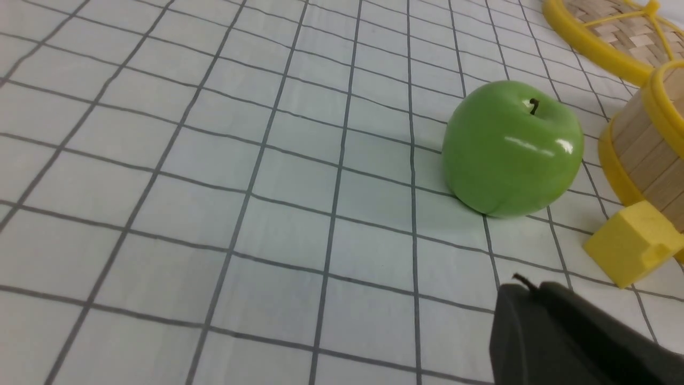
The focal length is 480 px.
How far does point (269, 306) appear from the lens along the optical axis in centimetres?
21.7

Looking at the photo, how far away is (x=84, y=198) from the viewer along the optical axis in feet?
0.75

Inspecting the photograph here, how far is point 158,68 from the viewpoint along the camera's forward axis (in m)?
0.30

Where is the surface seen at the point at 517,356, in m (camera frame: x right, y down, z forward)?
(0.034, 0.032, 0.097)

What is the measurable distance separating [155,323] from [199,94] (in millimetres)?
154

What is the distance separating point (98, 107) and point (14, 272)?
0.355 feet

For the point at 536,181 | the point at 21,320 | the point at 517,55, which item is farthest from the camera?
the point at 517,55

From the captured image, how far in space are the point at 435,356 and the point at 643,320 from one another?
0.14 m

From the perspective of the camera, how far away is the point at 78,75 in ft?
0.92

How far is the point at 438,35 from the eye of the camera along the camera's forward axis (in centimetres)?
45.2

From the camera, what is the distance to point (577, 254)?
11.78 inches

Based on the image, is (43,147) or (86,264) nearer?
(86,264)

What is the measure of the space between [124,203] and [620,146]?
1.125 feet

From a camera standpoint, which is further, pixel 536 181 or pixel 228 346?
pixel 536 181

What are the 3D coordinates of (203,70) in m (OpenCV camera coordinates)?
(-0.092, -0.084, 0.316)

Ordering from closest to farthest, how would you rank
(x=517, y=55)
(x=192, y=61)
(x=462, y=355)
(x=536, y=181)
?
(x=462, y=355) → (x=536, y=181) → (x=192, y=61) → (x=517, y=55)

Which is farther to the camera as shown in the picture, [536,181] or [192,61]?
[192,61]

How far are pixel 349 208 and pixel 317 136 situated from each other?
60mm

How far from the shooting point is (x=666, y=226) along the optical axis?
28.3cm

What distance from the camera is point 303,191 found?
0.27 m

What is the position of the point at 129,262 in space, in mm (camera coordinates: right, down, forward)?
(-94, 28, 213)

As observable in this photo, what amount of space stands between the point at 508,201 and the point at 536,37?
0.32m

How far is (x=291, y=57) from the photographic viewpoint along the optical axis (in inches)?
14.02
